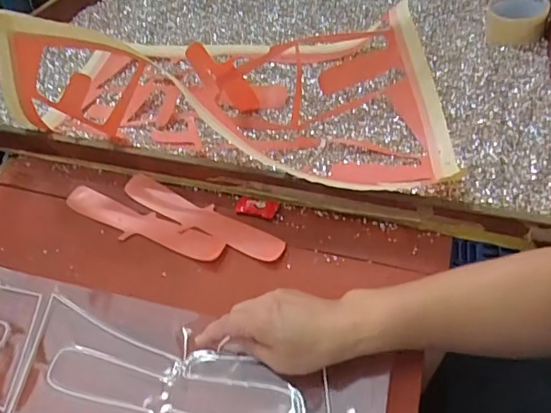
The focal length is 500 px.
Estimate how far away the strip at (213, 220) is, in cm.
60.3
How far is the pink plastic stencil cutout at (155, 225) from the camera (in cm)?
60.1
